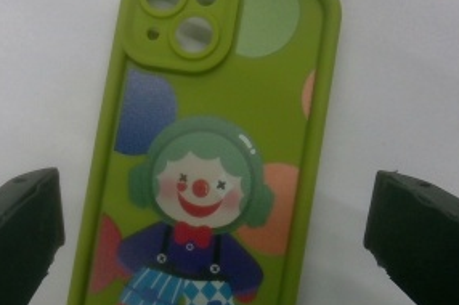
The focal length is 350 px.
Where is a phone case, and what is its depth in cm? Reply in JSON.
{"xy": [190, 257], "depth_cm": 11.8}
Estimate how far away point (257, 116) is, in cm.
11.8
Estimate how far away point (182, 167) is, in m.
0.12
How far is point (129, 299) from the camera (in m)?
0.12
